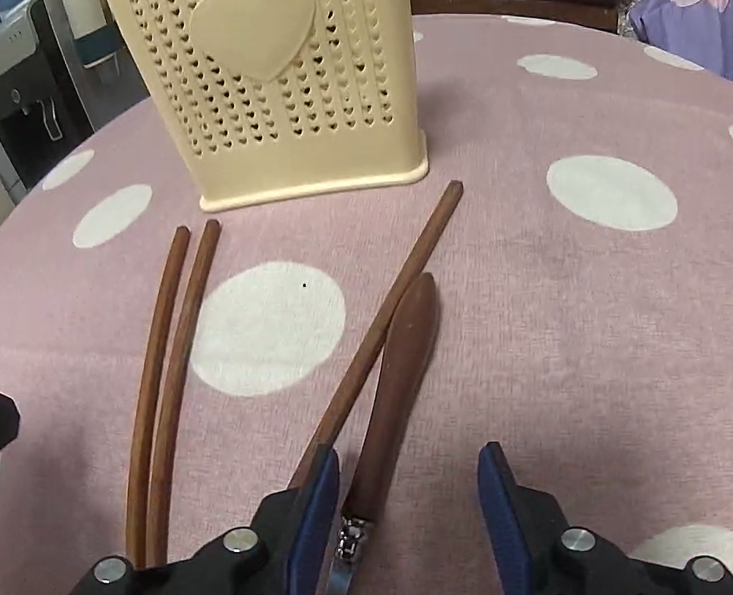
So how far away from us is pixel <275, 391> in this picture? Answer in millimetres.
Close to 159 mm.
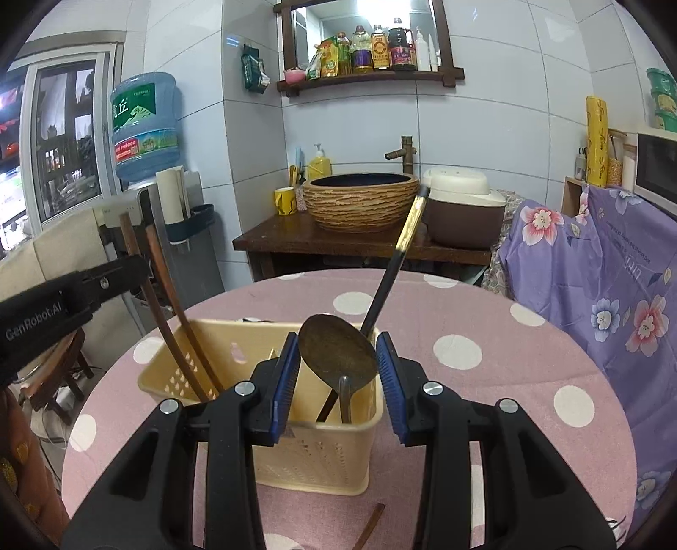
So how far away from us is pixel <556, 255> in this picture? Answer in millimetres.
Close to 496 mm.
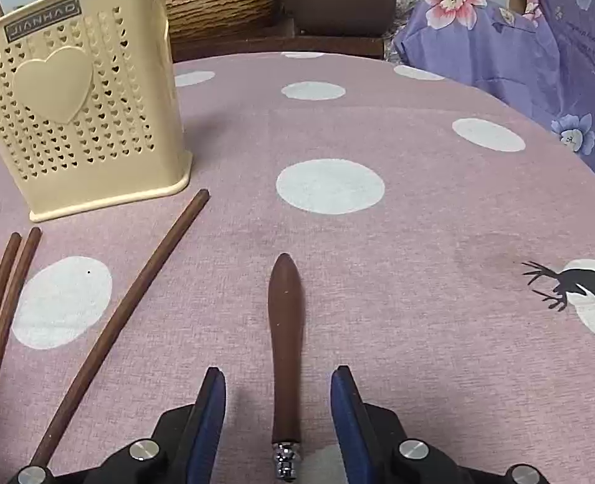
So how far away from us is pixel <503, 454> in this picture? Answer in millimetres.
Close to 114 mm.
